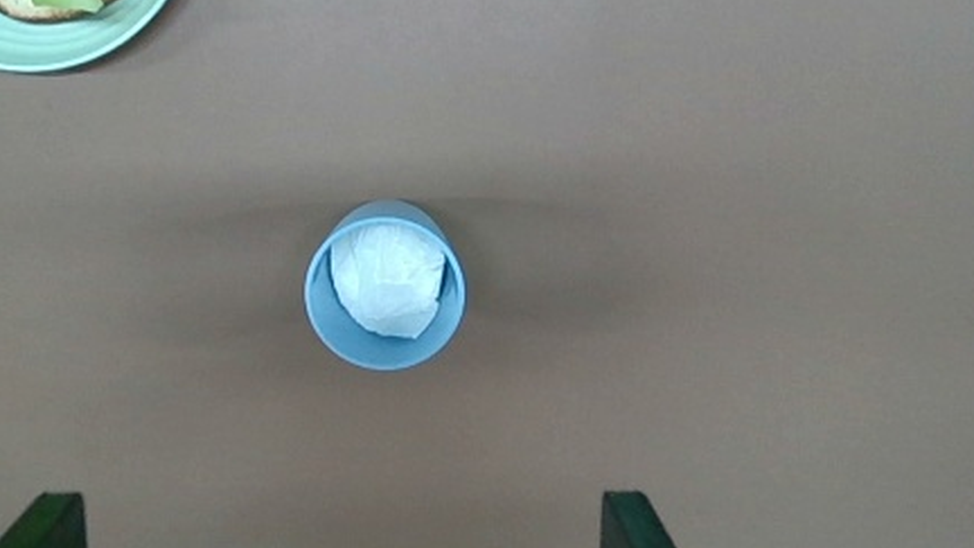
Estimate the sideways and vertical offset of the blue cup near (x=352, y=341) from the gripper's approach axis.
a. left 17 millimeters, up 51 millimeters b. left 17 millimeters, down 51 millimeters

b

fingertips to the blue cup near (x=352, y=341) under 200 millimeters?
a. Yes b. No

b

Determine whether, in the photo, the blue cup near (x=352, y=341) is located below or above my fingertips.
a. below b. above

b

